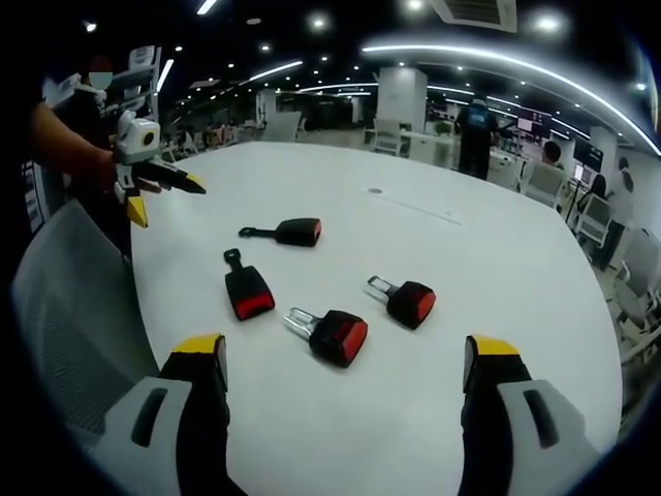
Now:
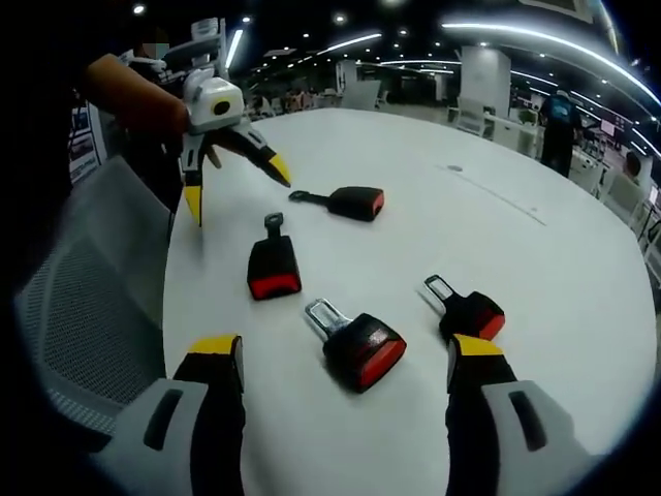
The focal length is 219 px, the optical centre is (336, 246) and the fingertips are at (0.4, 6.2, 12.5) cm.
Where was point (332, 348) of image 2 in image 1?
[315, 338]
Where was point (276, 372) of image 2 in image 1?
[275, 370]
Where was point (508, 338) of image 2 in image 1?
[444, 310]
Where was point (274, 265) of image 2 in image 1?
[249, 289]
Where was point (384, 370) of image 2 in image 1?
[357, 345]
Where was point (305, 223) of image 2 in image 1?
[259, 254]
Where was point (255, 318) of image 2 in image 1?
[243, 334]
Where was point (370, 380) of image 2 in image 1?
[350, 354]
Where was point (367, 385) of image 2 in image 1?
[349, 361]
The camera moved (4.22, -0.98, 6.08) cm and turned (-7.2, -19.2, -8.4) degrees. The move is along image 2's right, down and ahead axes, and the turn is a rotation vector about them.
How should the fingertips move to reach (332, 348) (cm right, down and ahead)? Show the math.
In image 1: (315, 338)
Lens distortion: small
With the camera's turn undone = (315, 338) rotated by (7.2, 19.2, 8.4) degrees = (378, 310)
Shift in x = 378 - 332 = 46 px
Pixels from centre = 378 - 336 = 42 px
Depth = (focal length × move right - pixels from centre × move ahead) / shift = (219 × 4.22 - 42 × 6.08) / 46 = (924.18 - 255.36) / 46 = 668.82 / 46 = 14.5 cm
Right of the camera ≈ -0.3 cm
Down from the camera ≈ 7.3 cm
Offset = (right, down, depth) - fingertips = (-0.3, 7.3, 14.5) - (0.4, 6.2, 12.5) = (-0.7, 1.1, 2.0) cm
Is that point where the fingertips would close? no
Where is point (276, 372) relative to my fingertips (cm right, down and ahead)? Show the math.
In image 1: (275, 370)
Lens distortion: significant, but it mostly cancels in the depth
With the camera's turn undone = (275, 370) rotated by (7.2, 19.2, 8.4) degrees = (337, 327)
Shift in x = 337 - 276 = 61 px
Pixels from centre = 337 - 336 = 1 px
Depth = (focal length × move right - pixels from centre × move ahead) / shift = (219 × 4.22 - 1 × 6.08) / 61 = (924.18 - 6.08) / 61 = 918.1 / 61 = 15.1 cm
Right of the camera ≈ -4.8 cm
Down from the camera ≈ 10.2 cm
Offset = (right, down, depth) - fingertips = (-4.8, 10.2, 15.1) - (0.4, 6.2, 12.5) = (-5.2, 4.0, 2.6) cm
Is that point where the fingertips would close? no
